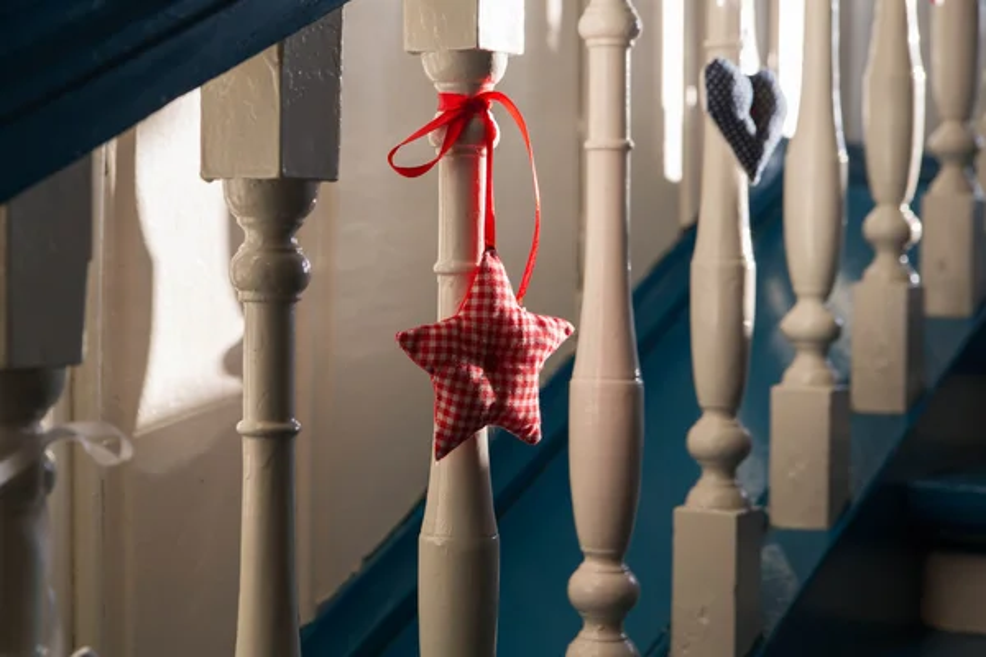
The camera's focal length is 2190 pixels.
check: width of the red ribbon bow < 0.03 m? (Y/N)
N.

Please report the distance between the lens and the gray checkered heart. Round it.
It's roughly 1.5 m from the lens.

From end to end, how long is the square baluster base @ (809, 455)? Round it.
About 0.1 m, I think.

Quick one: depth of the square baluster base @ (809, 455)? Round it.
The depth is 1.6 m.

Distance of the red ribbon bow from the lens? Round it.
Around 1.2 m.

